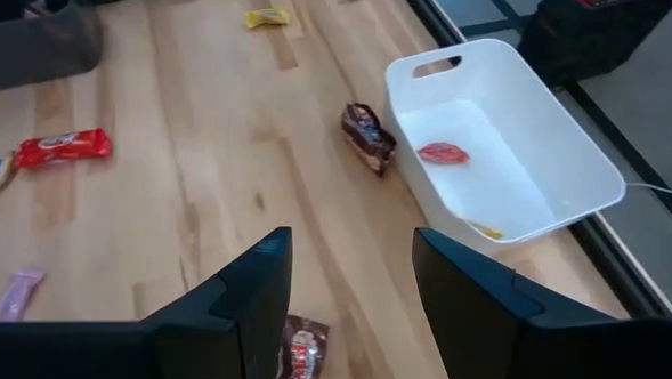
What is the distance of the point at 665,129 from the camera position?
1530 millimetres

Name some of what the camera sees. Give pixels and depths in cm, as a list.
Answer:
- red candy (443, 153): 37.9 cm

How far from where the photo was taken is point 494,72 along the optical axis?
0.387m

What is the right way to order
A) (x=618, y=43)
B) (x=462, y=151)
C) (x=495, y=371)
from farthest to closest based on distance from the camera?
(x=618, y=43) > (x=462, y=151) > (x=495, y=371)

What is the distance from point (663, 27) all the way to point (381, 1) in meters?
2.099

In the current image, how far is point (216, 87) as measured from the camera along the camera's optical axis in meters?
0.431

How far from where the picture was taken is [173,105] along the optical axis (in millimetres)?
415

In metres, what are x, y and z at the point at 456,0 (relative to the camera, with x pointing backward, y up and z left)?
(-1.877, 0.961, -0.615)

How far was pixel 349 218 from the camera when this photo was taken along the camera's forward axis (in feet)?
1.172

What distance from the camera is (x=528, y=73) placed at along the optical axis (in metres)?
0.352

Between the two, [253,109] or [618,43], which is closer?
[253,109]

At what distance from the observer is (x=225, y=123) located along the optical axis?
40.5cm

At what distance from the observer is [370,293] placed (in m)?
0.324

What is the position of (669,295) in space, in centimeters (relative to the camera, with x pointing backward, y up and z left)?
(-120.7, -34.0, -107.4)

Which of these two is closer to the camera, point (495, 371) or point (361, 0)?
point (495, 371)

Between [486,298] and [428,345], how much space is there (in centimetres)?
26.3

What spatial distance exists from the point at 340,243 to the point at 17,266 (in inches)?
11.43

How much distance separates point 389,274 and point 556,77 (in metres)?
1.587
